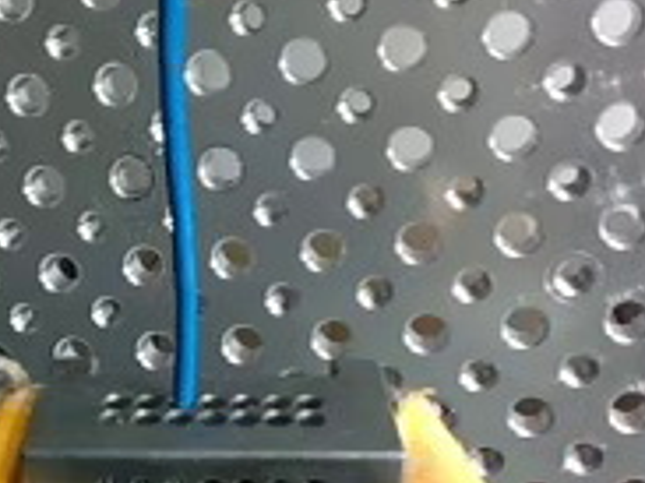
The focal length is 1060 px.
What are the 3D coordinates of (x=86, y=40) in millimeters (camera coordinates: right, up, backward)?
(-50, 42, -222)

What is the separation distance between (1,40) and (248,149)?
5.8cm

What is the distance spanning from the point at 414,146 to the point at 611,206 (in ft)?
0.134

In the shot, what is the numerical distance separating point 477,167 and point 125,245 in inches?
3.03

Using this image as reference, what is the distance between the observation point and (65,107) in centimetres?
22.6

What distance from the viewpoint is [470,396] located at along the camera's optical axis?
23.4 centimetres

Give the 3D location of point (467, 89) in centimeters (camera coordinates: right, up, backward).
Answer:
(2.9, 3.0, -22.0)

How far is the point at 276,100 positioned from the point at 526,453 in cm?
9.4

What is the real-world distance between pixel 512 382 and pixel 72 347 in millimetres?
99

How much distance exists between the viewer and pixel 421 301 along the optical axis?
0.230 m

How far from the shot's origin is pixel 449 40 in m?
0.216

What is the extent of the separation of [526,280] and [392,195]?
0.108 ft

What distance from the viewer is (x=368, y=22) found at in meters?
0.217

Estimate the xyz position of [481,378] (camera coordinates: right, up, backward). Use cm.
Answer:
(3.4, -3.0, -23.5)

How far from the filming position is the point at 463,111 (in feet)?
0.720

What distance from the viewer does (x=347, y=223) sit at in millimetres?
227

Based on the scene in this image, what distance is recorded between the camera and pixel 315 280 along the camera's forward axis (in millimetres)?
230

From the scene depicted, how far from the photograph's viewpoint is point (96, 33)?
0.221m
